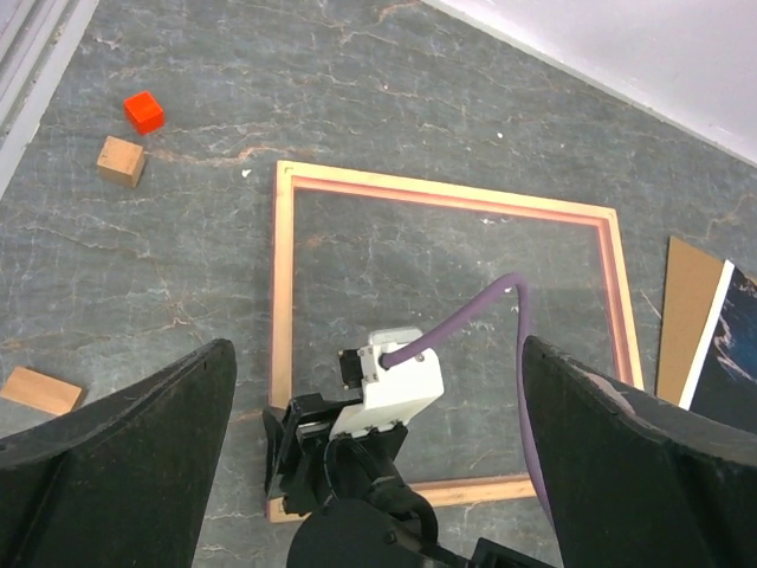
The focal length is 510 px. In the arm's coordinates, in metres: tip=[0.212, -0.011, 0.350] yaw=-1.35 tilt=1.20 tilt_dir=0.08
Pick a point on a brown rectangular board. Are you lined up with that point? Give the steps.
Brown rectangular board: at (31, 389)
Where the gripper would land, going straight down: (247, 411)
Gap right in the image ≈ -0.164 m
Gap up in the image ≈ 0.011 m
Image right, in the arm's axes = (cos(yaw), sin(yaw)) = (cos(-1.35), sin(-1.35)) = (0.219, -0.976)
Image up, in the arm's axes = (-sin(yaw), cos(yaw)) = (0.976, 0.219)
Move = gap right · image right + gap up · image up = -0.164 · (0.219, -0.976) + 0.011 · (0.976, 0.219) = (-0.025, 0.162) m
Goal = tip + move = (0.212, -0.011) + (-0.025, 0.162) = (0.187, 0.151) m
Length of the move = √((-0.025)² + 0.162²) = 0.164 m
Lined up (within 0.02 m)? 0.164 ≥ 0.02, so no
